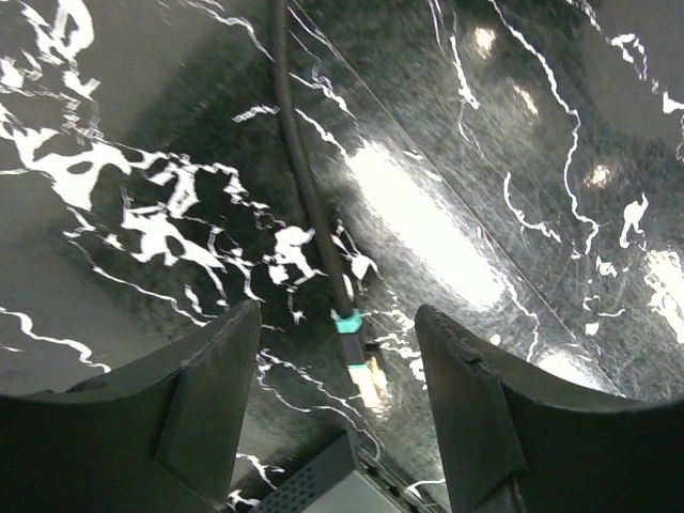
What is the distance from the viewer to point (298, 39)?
0.149m

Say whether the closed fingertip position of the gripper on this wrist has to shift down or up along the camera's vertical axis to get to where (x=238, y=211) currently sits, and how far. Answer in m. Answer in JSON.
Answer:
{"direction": "up", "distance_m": 0.038}

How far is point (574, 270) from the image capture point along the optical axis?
0.617 ft

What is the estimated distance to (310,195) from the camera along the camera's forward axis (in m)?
0.163

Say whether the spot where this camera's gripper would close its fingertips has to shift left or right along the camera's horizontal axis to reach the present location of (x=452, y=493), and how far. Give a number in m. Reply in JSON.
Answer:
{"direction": "right", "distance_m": 0.030}

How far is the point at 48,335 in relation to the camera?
16.5 cm

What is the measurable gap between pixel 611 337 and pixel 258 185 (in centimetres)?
18.0

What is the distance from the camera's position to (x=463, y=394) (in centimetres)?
9.6

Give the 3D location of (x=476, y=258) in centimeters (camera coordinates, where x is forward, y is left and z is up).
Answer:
(18.0, -5.7, 0.1)

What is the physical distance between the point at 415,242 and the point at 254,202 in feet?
0.221

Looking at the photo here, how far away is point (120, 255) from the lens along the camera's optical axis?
16.1cm

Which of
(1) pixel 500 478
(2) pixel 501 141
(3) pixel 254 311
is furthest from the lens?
(2) pixel 501 141

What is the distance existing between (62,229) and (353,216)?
0.111 metres

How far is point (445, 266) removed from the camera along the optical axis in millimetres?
179

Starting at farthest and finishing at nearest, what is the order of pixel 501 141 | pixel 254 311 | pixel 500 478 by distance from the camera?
1. pixel 501 141
2. pixel 254 311
3. pixel 500 478

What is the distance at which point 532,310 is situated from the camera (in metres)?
0.190

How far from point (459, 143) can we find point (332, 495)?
15.3 centimetres

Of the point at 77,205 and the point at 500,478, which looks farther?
the point at 77,205

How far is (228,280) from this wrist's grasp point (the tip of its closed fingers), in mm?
50

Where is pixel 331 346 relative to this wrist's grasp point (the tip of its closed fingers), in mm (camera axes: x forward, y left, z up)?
(33, 3, -18)

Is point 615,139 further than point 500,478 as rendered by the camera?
Yes

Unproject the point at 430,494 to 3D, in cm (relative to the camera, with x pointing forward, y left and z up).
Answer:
(21.1, -4.4, -11.9)

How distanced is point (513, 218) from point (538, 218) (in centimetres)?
1.1

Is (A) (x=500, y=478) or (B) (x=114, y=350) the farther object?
(B) (x=114, y=350)

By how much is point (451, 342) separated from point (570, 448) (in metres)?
0.054

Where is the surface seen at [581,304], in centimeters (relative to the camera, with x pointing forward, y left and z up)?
(19.3, -11.1, -2.0)

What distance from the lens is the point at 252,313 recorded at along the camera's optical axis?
13.8cm
